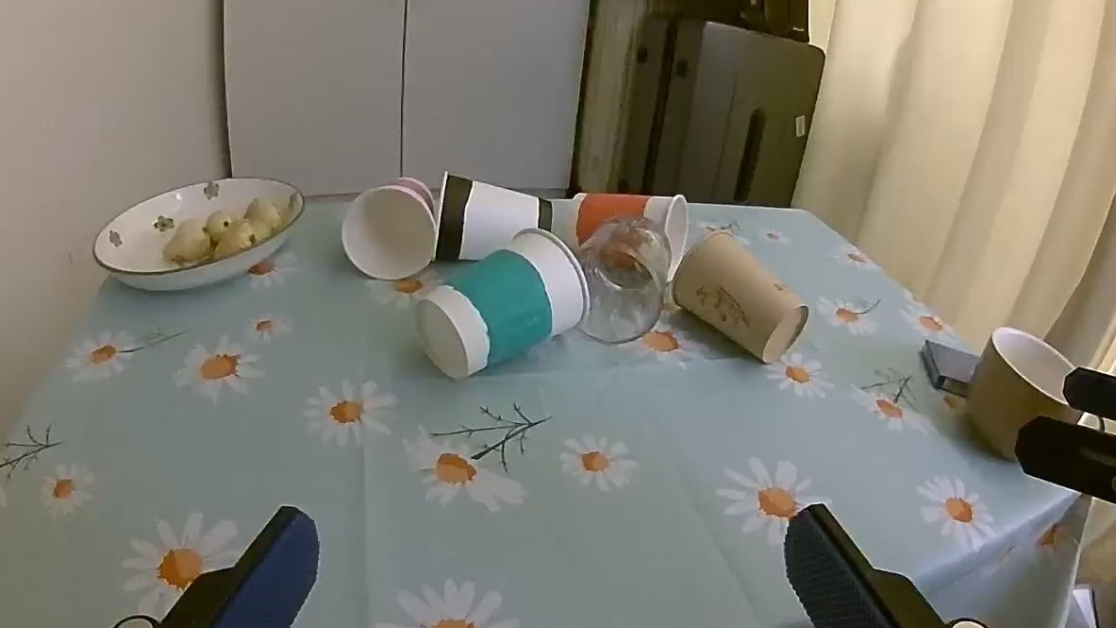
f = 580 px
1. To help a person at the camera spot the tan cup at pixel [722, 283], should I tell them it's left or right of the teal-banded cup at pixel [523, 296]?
right
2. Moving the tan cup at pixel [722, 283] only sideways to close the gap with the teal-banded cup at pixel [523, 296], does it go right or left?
left
